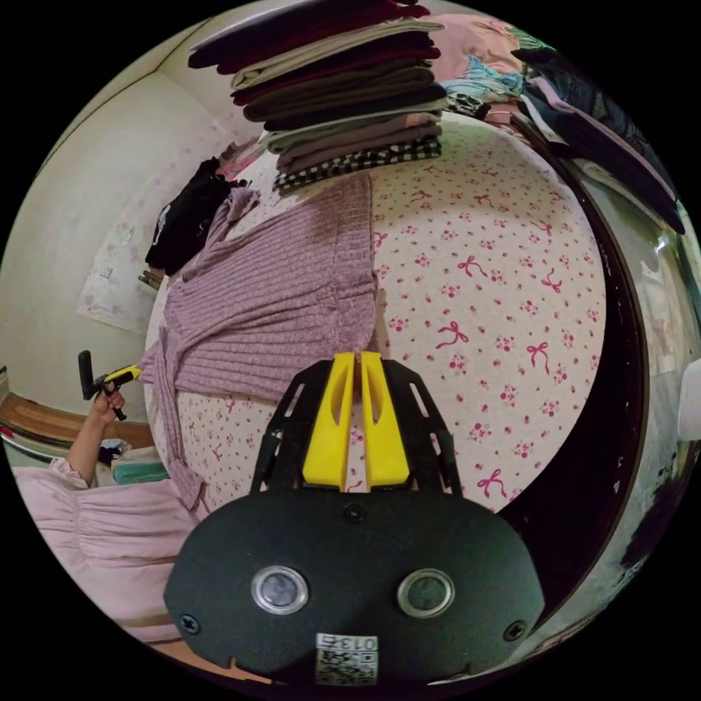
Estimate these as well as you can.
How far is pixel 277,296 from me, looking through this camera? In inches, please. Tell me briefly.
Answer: Pixel 277,296 has a depth from the camera of 12.8in.
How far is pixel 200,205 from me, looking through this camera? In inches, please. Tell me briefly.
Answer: Pixel 200,205 has a depth from the camera of 16.8in.
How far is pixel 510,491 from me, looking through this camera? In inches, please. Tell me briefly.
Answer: Pixel 510,491 has a depth from the camera of 5.9in.
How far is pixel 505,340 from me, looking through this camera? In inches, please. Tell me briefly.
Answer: Pixel 505,340 has a depth from the camera of 7.5in.
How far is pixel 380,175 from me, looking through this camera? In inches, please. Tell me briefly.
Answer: Pixel 380,175 has a depth from the camera of 12.7in.
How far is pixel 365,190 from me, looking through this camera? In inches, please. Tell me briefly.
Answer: Pixel 365,190 has a depth from the camera of 12.0in.
